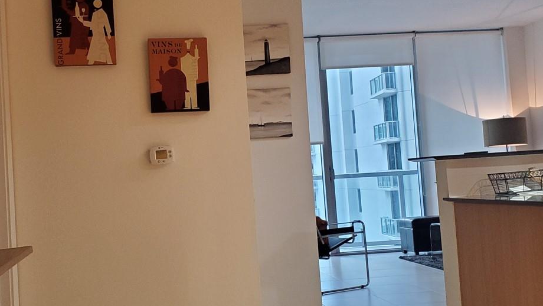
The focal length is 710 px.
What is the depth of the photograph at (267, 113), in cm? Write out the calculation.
Endpoints: (269, 88), (269, 138)
Real span ≈ 30.8 cm
Apparent span = 138 - 88 = 50 px
Depth = focal length * real span / apparent span = 710 * 30.8 / 50 = 437.4 cm
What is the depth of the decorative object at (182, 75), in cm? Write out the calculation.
Endpoints: (178, 37), (178, 112)
Real span ≈ 36.4 cm
Apparent span = 112 - 37 = 75 px
Depth = focal length * real span / apparent span = 710 * 36.4 / 75 = 344.6 cm
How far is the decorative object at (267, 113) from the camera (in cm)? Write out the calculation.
Endpoints: (269, 88), (269, 138)
Real span ≈ 30.8 cm
Apparent span = 138 - 88 = 50 px
Depth = focal length * real span / apparent span = 710 * 30.8 / 50 = 437.4 cm
